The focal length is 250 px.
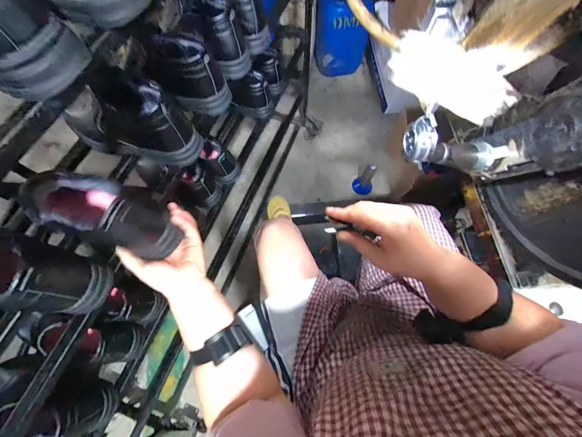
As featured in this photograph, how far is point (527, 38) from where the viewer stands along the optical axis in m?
0.186

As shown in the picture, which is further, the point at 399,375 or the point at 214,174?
the point at 214,174

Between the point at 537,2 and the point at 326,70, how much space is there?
152.7 centimetres

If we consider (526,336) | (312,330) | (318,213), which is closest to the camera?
(526,336)

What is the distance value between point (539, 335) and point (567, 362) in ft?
0.125

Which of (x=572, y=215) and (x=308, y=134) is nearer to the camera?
(x=572, y=215)

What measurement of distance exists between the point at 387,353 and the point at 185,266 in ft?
1.027

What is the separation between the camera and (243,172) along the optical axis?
138.0cm

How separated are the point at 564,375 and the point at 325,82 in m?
1.626

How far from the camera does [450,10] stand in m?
0.211

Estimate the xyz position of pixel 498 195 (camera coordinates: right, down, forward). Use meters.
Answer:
(0.431, -0.049, 0.522)

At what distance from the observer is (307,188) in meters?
1.357

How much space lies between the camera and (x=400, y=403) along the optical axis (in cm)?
24.8

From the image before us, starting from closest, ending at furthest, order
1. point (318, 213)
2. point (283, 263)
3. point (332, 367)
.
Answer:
point (332, 367) < point (283, 263) < point (318, 213)

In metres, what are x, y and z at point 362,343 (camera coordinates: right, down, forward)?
(0.115, 0.201, 0.406)

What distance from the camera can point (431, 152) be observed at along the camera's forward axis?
0.313m

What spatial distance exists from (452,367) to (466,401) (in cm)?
4.9

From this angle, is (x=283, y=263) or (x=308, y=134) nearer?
(x=283, y=263)

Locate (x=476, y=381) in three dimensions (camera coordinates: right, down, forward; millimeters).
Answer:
(187, 164, 253)

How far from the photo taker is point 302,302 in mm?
541

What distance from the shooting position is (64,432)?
0.433 metres

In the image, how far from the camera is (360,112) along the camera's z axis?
143.9 centimetres

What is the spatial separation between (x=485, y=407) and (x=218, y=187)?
662 mm
